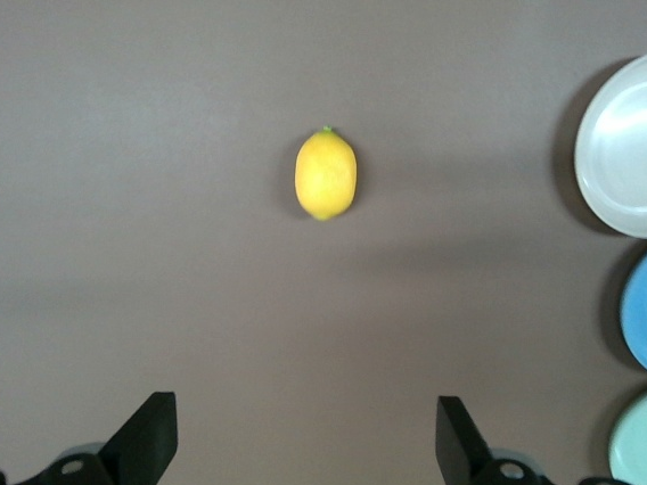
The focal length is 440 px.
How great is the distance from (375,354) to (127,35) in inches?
17.28

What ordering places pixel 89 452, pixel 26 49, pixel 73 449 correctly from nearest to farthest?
1. pixel 89 452
2. pixel 26 49
3. pixel 73 449

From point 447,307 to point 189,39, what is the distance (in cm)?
40.7

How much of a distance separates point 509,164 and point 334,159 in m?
0.205

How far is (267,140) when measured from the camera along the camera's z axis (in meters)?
0.476

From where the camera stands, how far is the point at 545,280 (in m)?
0.516

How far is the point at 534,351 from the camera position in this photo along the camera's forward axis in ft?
1.754

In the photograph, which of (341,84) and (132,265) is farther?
(132,265)

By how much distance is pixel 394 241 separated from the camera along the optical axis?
50.2 cm

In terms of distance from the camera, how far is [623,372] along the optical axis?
0.544m

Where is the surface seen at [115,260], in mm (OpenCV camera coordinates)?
(-232, 20, 498)

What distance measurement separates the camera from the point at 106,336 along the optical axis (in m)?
0.516

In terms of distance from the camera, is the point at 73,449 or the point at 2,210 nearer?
the point at 2,210

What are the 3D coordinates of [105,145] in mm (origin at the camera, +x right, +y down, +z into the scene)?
(-230, -103, 472)

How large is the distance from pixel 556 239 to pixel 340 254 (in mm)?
253

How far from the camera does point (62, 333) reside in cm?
51.4

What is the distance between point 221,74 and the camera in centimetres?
46.1

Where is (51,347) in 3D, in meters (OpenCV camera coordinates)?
(-0.317, 0.123, 0.517)

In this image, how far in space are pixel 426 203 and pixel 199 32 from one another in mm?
297

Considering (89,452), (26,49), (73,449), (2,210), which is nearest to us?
(89,452)

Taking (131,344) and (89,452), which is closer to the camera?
(89,452)

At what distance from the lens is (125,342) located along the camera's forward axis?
518mm

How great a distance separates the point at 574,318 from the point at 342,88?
389mm
